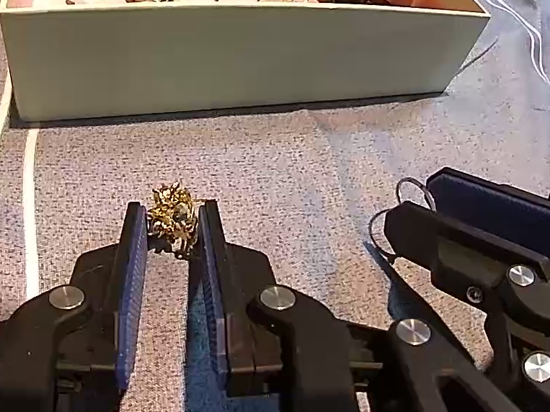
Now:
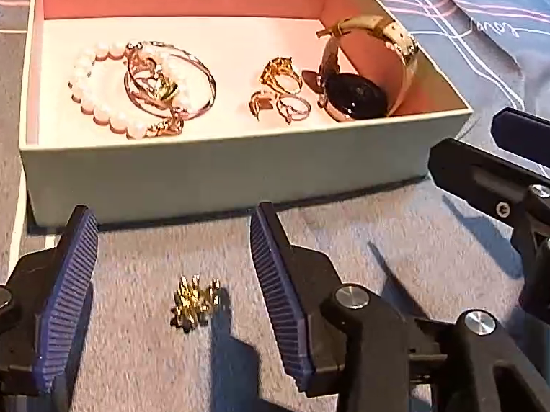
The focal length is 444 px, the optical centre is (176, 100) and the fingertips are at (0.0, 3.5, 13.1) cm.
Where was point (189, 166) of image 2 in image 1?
[186, 42]
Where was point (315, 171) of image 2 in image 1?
[325, 64]
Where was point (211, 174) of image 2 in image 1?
[211, 55]
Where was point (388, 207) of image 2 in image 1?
[405, 118]
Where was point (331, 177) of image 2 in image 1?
[343, 81]
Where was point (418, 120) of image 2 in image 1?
[436, 13]
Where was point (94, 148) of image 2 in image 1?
[81, 11]
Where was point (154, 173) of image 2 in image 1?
[148, 48]
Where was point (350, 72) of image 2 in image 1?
out of view
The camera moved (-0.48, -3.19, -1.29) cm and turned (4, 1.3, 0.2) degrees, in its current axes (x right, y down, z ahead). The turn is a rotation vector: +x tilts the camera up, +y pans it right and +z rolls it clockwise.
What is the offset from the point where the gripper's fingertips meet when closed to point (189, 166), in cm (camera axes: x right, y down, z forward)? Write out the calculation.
Match in image 1: (186, 42)
Lens distortion: small
With the camera's turn undone = (186, 42) rotated by (-4, -1.3, -0.2) degrees = (176, 73)
Disparity in y = 73 - 166 = -93 px
Pixels from centre = 73 - 100 = -27 px
Depth = (focal length * move down - pixels from centre * move ahead) / disparity = (444 * (-3.19) - (-27) * (-1.29)) / (-93) = (-1416.36 - 34.83) / (-93) = -1451.19 / (-93) = 15.6 cm
Right of the camera = (x - centre x) * depth / focal length = (189 - 176) * 15.6 / 444 = 0.5 cm
Down from the camera = (y - centre y) * depth / focal length = (166 - 100) * 15.6 / 444 = 2.3 cm
From the fingertips = (right, down, depth) - fingertips = (0.5, 2.3, 15.6) - (0.0, 3.5, 13.1) = (0.5, -1.2, 2.5) cm
Between the fingers? no
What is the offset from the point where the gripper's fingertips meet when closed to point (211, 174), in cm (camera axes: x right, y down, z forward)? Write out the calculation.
Match in image 1: (211, 55)
Lens distortion: small
With the camera's turn undone = (211, 55) rotated by (-4, -1.3, -0.2) degrees = (201, 86)
Disparity in y = 86 - 174 = -88 px
Pixels from centre = 86 - 100 = -14 px
Depth = (focal length * move down - pixels from centre * move ahead) / disparity = (444 * (-3.19) - (-14) * (-1.29)) / (-88) = (-1416.36 - 18.06) / (-88) = -1434.42 / (-88) = 16.3 cm
Right of the camera = (x - centre x) * depth / focal length = (211 - 176) * 16.3 / 444 = 1.3 cm
Down from the camera = (y - centre y) * depth / focal length = (174 - 100) * 16.3 / 444 = 2.7 cm
From the fingertips = (right, down, depth) - fingertips = (1.3, 2.7, 16.3) - (0.0, 3.5, 13.1) = (1.3, -0.8, 3.2) cm
Between the fingers? no
